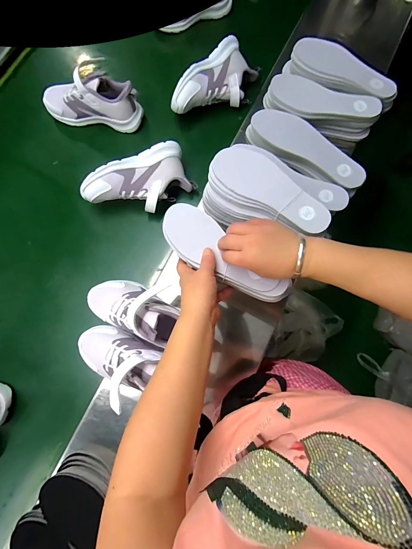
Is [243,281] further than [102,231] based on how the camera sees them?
No

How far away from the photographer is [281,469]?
0.197 m

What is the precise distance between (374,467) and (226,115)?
66.1 cm

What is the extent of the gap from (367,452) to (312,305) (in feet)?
3.159

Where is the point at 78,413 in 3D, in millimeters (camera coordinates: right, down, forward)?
(-243, 265, 502)

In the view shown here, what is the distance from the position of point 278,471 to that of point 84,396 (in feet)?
1.422

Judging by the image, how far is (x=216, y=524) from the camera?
0.172 meters

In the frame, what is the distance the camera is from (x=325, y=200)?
0.495 metres

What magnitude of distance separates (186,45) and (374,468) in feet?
2.794

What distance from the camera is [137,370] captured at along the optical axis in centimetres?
40.6

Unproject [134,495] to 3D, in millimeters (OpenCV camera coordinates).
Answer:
(-62, 189, 226)

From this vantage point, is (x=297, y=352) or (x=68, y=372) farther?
(x=297, y=352)

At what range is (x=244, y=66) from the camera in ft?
1.876

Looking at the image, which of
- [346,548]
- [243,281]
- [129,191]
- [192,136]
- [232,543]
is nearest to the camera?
[346,548]

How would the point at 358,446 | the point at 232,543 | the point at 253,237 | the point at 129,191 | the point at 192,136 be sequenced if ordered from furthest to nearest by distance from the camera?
the point at 192,136 > the point at 129,191 > the point at 253,237 > the point at 358,446 > the point at 232,543

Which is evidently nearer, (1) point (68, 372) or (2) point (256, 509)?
(2) point (256, 509)

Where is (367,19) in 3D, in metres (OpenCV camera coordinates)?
(0.404, -0.637, 0.660)

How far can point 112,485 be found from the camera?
0.778 feet

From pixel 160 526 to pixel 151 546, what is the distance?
0.50 inches

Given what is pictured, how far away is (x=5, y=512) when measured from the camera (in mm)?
462

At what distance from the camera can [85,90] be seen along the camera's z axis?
0.514 metres

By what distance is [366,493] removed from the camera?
161mm

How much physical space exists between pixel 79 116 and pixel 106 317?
44.0cm
